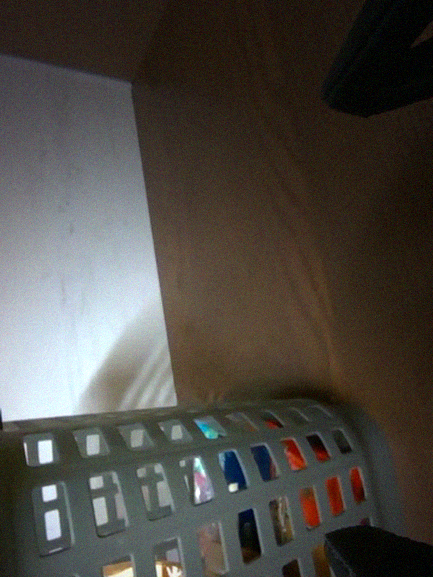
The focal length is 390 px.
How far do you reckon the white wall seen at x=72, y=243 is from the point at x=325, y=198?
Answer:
Approx. 41.1 centimeters.
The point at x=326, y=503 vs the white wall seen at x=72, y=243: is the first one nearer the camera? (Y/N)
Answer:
Y.
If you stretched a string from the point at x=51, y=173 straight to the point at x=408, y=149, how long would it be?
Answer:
Approx. 52.2 centimeters.
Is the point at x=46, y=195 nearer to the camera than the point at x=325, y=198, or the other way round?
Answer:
The point at x=325, y=198.
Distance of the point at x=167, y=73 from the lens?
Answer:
Approx. 58.7 centimeters.
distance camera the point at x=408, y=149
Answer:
Approx. 26.7 centimeters.
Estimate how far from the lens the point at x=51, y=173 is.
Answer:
Approx. 61.3 centimeters.
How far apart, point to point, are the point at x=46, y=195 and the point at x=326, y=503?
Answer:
Approx. 56.5 centimeters.
